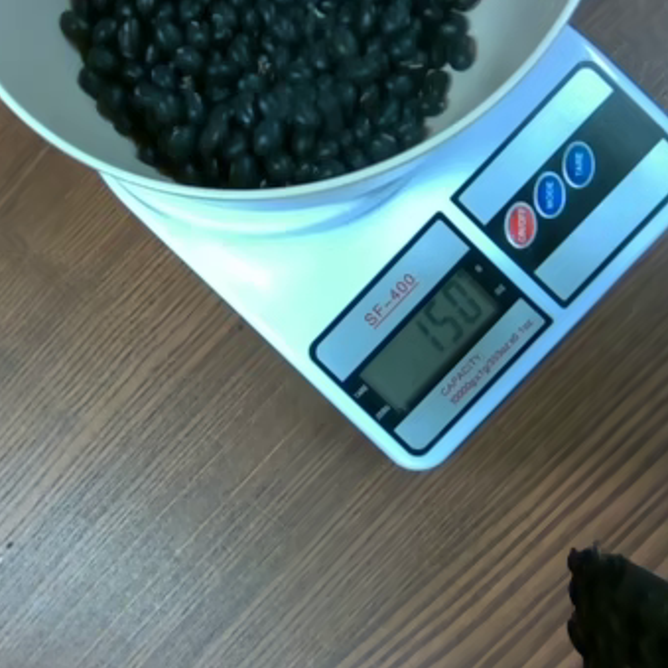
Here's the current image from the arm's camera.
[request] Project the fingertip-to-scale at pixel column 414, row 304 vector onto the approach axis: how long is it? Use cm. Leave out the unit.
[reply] 13.7
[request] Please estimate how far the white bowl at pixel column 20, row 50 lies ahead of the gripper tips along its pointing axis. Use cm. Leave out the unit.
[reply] 12.6
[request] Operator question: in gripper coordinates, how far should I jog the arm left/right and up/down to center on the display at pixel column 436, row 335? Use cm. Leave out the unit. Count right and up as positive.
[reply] 5.2, -2.0
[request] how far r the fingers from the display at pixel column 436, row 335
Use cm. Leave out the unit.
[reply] 14.4
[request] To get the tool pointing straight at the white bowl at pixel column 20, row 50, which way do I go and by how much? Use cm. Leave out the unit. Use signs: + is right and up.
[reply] -7.5, 7.0
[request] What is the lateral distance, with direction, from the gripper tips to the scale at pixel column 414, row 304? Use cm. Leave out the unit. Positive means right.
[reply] 4.4
